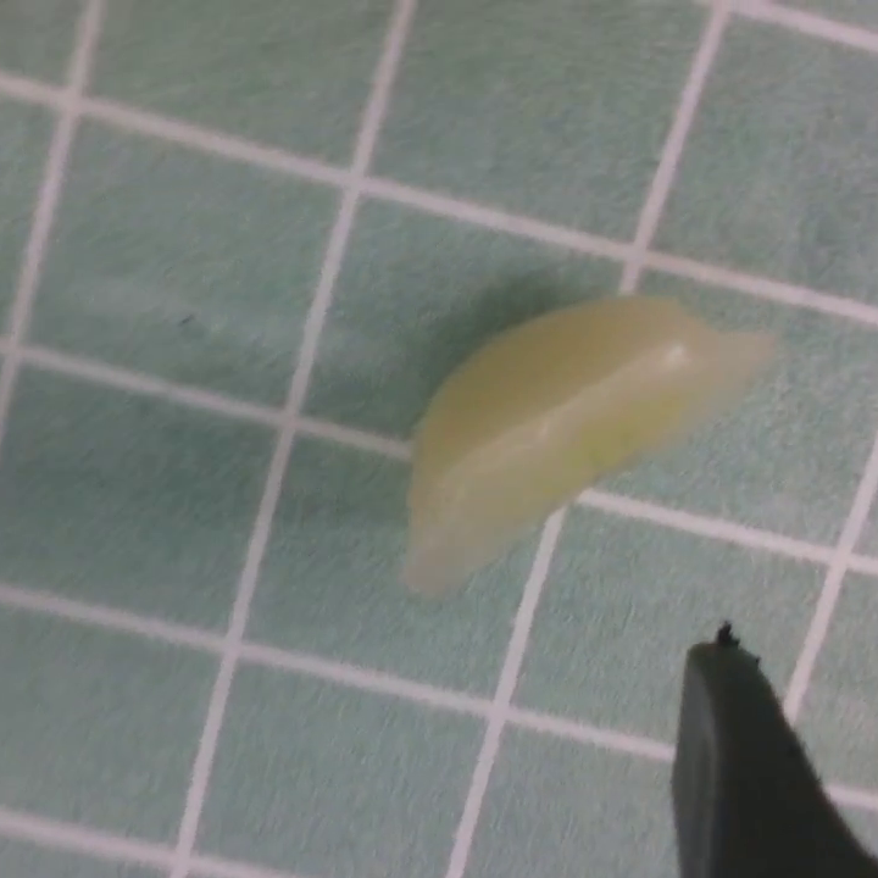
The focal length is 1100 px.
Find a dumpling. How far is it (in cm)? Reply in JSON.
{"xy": [562, 428], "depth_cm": 16.1}
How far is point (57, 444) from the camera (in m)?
0.189
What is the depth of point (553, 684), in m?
0.192
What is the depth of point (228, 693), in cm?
19.4
